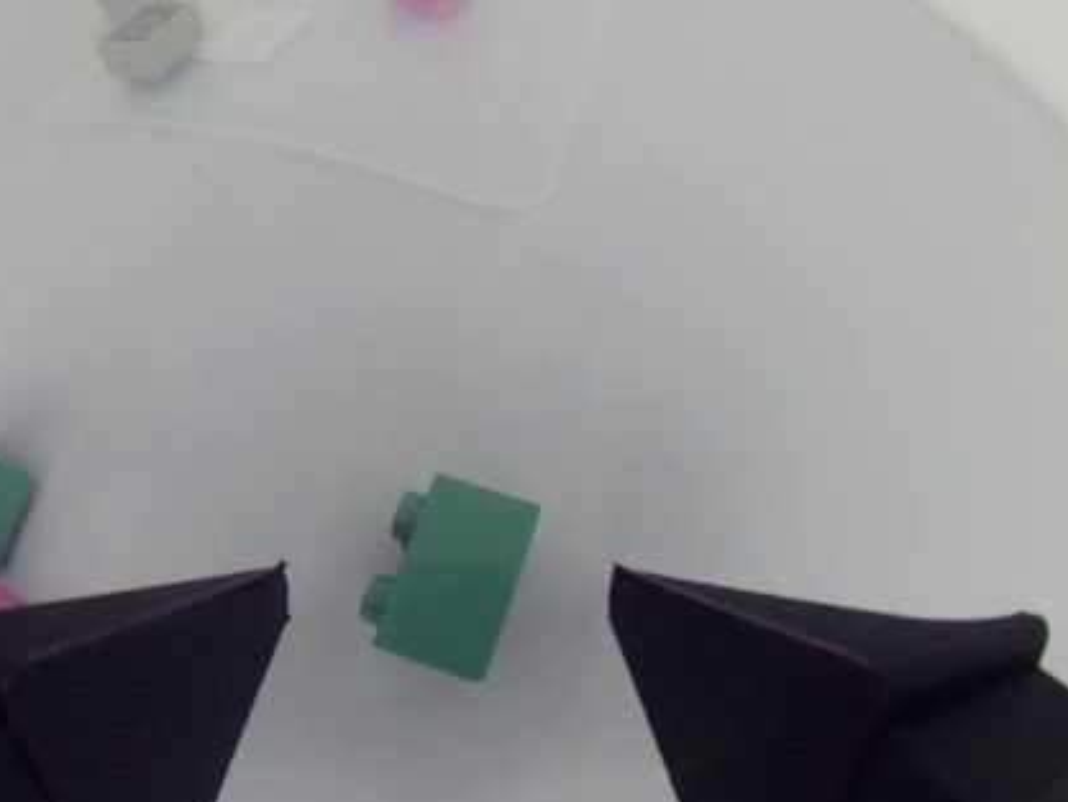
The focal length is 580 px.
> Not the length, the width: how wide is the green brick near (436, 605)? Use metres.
0.019m
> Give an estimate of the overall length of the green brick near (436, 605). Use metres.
0.031m
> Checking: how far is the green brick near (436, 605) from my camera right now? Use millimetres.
93mm
